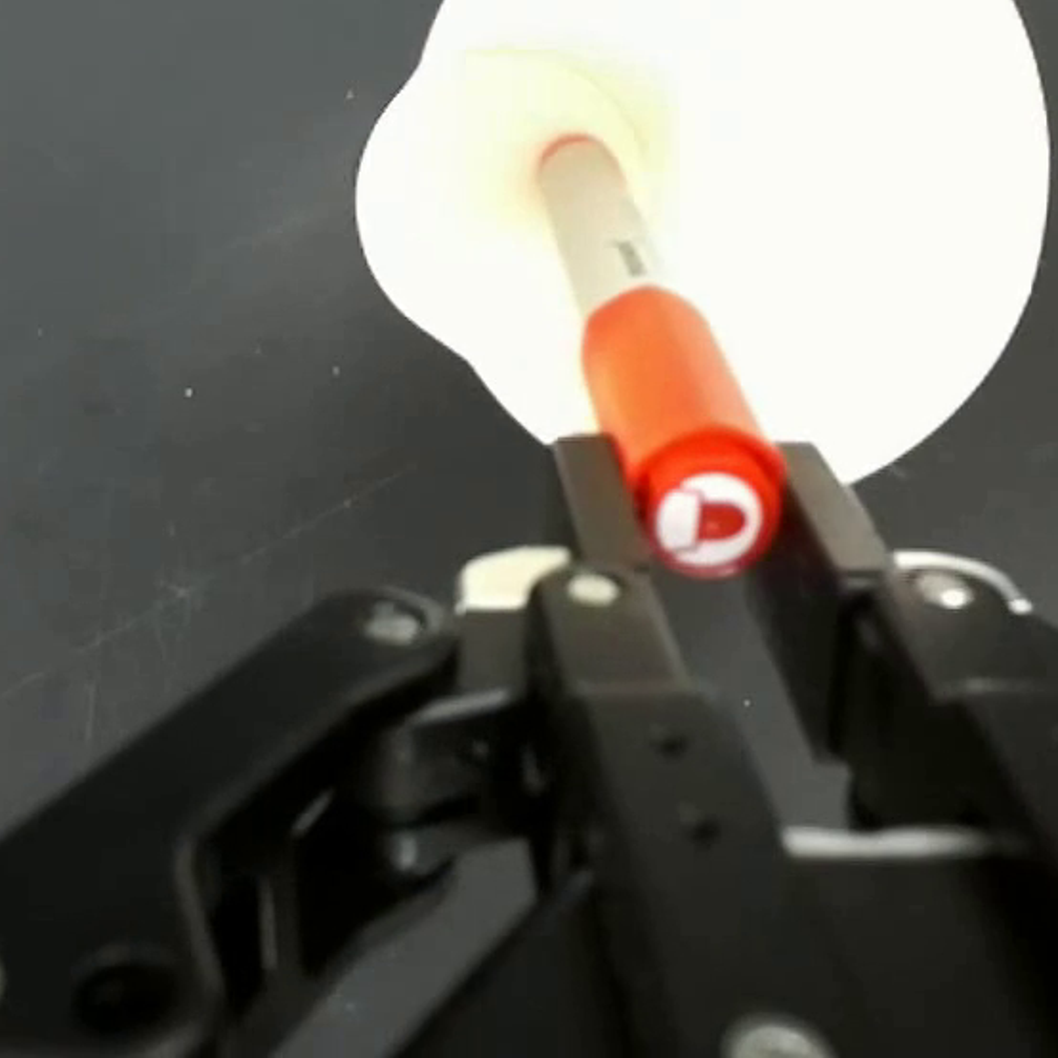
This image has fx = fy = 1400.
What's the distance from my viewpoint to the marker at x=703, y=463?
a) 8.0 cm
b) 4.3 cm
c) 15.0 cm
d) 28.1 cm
c
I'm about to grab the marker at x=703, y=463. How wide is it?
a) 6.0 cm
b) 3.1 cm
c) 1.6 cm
c
